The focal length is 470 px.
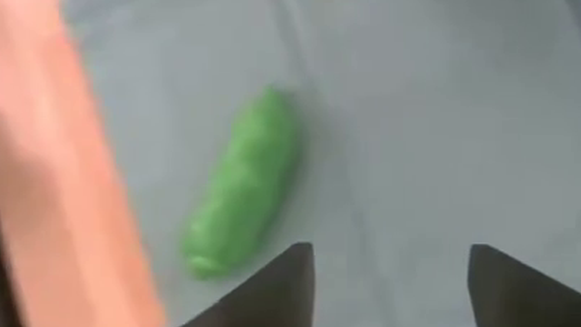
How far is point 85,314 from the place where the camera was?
0.26 m

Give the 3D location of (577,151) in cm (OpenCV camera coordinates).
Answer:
(11.4, -0.5, 17.2)

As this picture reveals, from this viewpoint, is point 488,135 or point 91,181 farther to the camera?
point 91,181

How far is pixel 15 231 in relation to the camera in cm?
27.9

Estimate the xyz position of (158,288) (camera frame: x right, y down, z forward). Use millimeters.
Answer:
(-64, 62, 237)

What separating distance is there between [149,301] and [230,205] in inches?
3.15

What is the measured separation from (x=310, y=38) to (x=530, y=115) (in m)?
0.10

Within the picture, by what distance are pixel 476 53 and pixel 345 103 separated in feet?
0.20

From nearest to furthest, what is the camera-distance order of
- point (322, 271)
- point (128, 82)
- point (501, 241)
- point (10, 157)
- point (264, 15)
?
point (501, 241), point (322, 271), point (264, 15), point (128, 82), point (10, 157)

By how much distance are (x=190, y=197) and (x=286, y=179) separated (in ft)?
0.17

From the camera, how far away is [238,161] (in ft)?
0.65

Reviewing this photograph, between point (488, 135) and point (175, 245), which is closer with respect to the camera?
point (488, 135)

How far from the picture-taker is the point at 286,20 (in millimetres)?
225

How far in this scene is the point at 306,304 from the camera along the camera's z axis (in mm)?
86

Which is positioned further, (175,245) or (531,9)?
(175,245)

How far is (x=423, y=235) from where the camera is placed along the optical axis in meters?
0.19

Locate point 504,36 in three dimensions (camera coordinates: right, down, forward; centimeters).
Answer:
(8.9, -5.3, 18.7)

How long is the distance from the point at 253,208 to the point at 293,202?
21 millimetres

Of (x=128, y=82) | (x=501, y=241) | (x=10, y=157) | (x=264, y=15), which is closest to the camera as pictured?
(x=501, y=241)

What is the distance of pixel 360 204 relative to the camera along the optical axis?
0.20 m

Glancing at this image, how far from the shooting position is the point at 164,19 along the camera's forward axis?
25.1cm

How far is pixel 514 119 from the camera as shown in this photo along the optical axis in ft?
0.60

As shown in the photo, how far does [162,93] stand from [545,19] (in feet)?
0.59
